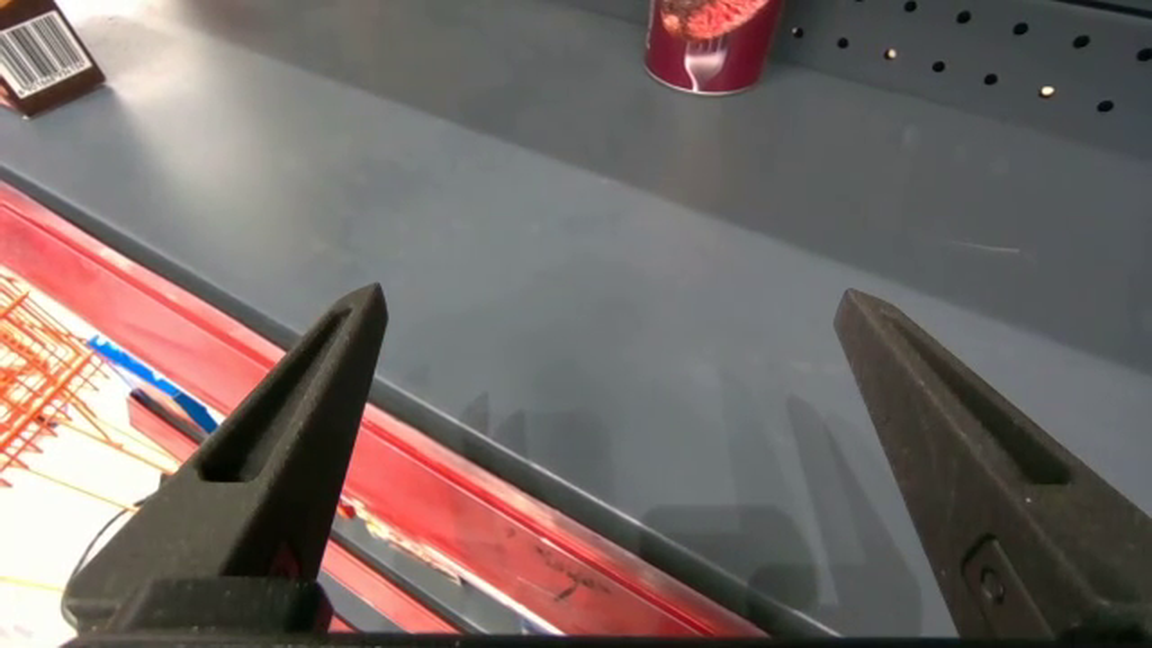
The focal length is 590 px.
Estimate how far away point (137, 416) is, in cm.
60.9
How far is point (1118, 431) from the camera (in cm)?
18.1
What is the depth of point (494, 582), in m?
0.161
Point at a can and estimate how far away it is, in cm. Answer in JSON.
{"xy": [710, 35], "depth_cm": 28.8}
